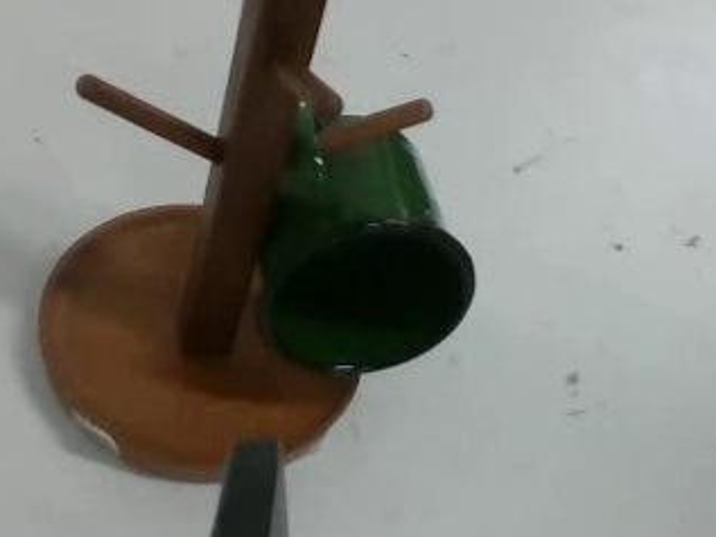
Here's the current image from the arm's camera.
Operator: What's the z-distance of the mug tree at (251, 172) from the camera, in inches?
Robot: Looks like 20.6 in.
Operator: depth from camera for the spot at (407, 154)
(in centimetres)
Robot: The depth is 57.8 cm.
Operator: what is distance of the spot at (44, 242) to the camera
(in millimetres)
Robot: It's roughly 659 mm from the lens.
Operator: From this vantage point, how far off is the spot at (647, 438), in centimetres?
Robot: Around 67.9 cm.
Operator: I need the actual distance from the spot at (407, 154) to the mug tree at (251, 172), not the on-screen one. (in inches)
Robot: ~3.3 in
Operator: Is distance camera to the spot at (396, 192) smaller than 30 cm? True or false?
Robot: False
